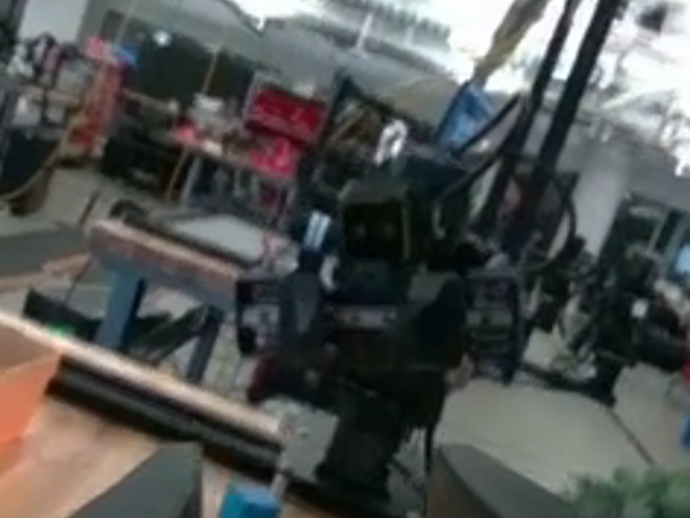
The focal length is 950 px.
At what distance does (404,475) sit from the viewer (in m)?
0.762

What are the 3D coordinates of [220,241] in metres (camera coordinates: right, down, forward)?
(-0.273, -0.035, 2.037)

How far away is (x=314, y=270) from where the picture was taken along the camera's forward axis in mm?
634

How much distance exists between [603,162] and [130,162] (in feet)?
8.290

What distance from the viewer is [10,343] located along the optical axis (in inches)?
26.98

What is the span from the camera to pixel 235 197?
5215mm

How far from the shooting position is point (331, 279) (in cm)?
62.5

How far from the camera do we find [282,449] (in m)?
0.796

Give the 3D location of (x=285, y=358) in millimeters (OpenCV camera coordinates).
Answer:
(-42, 68, 644)

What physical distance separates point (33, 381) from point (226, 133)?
468.4cm

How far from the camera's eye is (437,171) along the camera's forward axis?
623 millimetres

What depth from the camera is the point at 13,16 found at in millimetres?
5231

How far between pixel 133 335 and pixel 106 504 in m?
1.751

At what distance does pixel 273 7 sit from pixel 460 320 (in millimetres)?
4803

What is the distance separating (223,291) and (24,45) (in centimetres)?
406.6

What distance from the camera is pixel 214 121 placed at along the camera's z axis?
5.245 meters

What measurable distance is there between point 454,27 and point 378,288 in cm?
472.8

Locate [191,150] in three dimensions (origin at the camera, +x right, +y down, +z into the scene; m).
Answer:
(-0.863, -0.592, 5.248)
